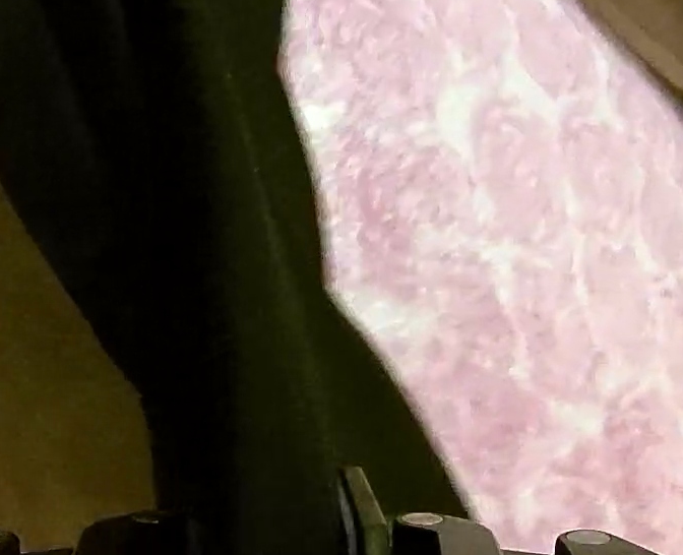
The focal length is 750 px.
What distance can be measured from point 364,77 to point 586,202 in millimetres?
258

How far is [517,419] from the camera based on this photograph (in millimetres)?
427

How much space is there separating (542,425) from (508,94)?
0.854 feet

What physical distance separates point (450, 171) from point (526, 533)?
0.22 metres

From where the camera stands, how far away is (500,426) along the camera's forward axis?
1.349 feet

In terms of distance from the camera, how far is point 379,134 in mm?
423

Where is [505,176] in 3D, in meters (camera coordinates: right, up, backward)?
(0.115, 0.070, -0.517)

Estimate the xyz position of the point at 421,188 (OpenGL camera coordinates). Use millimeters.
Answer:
(46, 51, -433)

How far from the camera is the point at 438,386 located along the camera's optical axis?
1.245 ft

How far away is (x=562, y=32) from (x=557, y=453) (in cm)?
43.9

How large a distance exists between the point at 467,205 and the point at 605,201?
0.745 feet

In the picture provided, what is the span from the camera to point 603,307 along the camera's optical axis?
557 mm

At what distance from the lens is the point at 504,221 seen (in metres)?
0.49

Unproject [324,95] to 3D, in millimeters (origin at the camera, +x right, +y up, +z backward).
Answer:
(-8, 98, -400)

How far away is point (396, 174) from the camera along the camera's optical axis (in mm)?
420

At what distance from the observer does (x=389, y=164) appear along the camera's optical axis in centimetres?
41.8

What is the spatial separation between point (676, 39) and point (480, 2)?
387mm

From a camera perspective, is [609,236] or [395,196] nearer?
[395,196]

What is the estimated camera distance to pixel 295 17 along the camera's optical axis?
40.5 centimetres

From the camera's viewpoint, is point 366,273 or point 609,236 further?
point 609,236
